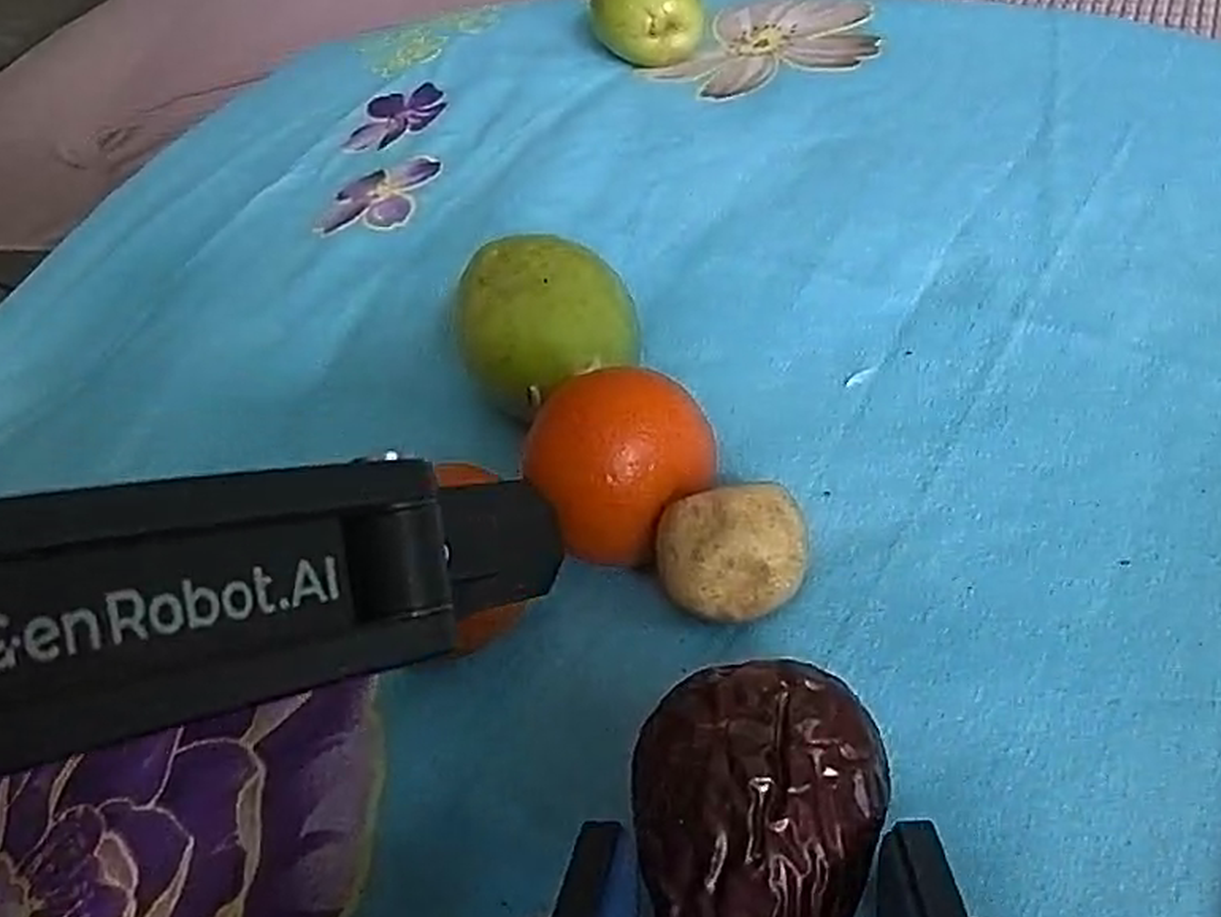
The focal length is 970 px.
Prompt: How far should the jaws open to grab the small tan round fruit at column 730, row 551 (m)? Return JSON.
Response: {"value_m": 0.024}

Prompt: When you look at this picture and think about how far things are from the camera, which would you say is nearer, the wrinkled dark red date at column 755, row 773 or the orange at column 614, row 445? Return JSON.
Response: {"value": "wrinkled dark red date"}

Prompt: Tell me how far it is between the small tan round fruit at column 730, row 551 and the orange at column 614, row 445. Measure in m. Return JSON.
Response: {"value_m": 0.028}

